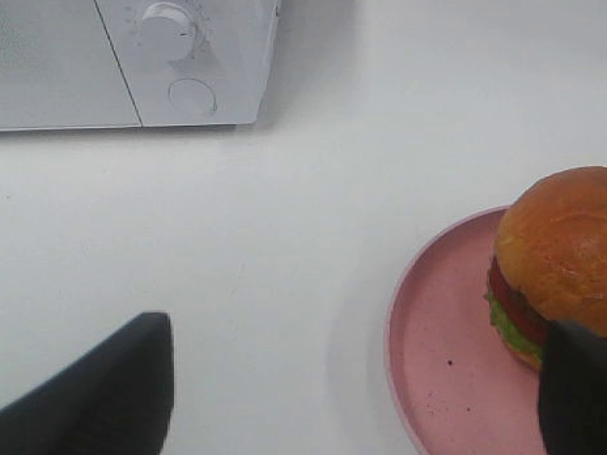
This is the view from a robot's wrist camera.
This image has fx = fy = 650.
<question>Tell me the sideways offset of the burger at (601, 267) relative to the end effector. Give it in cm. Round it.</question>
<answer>12 centimetres right</answer>
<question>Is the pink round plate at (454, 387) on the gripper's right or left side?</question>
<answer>Right</answer>
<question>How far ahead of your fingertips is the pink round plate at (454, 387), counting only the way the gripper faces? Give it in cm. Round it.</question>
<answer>21 centimetres</answer>
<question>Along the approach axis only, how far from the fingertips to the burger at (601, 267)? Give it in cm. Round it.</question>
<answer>18 centimetres</answer>
